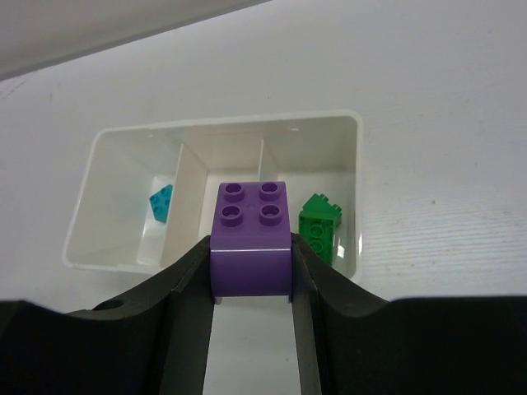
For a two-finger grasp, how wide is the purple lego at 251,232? The purple lego at 251,232: about 3.1 cm.
